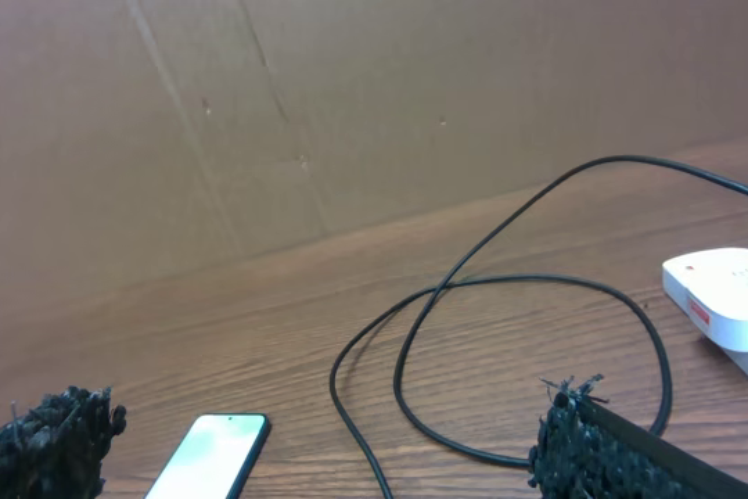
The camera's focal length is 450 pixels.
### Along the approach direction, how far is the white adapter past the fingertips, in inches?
6.4in

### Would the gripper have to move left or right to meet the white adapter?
Right

